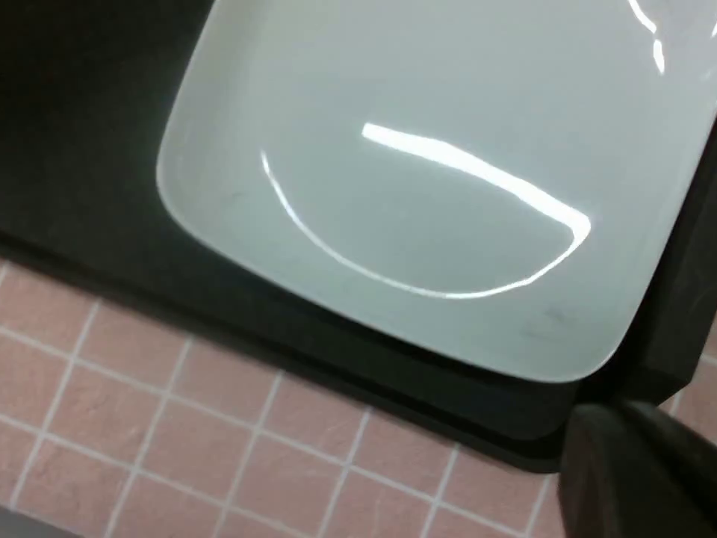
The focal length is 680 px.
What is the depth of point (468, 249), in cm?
34.4
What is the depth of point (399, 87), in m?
0.345
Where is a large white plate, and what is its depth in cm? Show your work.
Position in the image: (429, 154)
Opposite edges: (201, 36), (679, 207)
Apparent span = √((679 - 201)² + (207 - 36)²) = 508 px
Actual span ≈ 25.3 cm
Depth = focal length · actual span / apparent span = 680 · 25.3 / 508 = 33.9 cm
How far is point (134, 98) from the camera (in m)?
0.341
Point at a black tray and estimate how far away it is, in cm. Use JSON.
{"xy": [25, 90], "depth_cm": 34.0}
